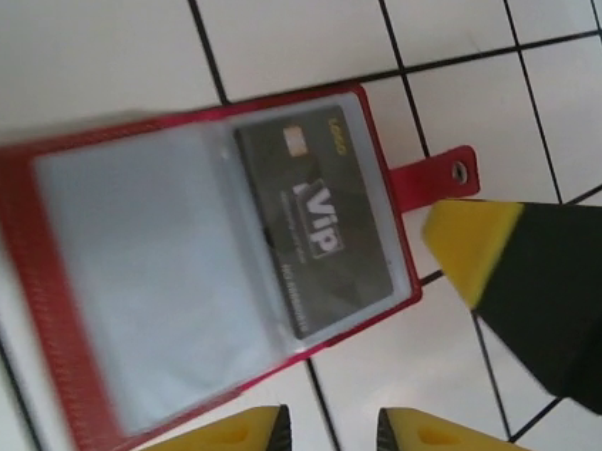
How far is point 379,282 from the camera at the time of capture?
242 millimetres

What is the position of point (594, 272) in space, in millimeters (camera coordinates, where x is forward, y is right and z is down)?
(151, 81, 13)

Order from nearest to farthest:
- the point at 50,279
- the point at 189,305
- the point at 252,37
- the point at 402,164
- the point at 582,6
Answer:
the point at 50,279
the point at 189,305
the point at 252,37
the point at 402,164
the point at 582,6

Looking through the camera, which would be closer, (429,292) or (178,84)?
(178,84)

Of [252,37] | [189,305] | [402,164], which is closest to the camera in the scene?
[189,305]

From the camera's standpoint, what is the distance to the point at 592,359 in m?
0.151

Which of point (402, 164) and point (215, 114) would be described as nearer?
point (215, 114)

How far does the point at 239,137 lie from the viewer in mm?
214

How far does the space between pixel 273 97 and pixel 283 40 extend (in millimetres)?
26

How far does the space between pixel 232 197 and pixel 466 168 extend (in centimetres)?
9.9

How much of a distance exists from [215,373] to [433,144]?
0.156m

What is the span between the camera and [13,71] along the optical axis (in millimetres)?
183

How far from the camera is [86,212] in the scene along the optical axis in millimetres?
184

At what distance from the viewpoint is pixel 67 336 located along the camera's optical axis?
17.9 centimetres

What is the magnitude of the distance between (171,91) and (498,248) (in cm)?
12.9

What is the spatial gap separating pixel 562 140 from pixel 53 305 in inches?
11.92

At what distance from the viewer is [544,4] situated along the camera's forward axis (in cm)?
34.8

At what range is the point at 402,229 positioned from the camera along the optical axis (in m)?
0.253

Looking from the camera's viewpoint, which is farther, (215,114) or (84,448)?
(215,114)

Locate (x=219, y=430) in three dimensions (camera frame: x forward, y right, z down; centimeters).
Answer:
(8.1, -1.2, 2.9)

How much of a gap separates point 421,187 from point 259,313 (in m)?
0.095

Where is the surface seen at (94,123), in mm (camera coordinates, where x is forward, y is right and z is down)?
(195, -70, -35)

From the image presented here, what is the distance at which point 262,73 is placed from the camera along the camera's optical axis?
23.2 centimetres
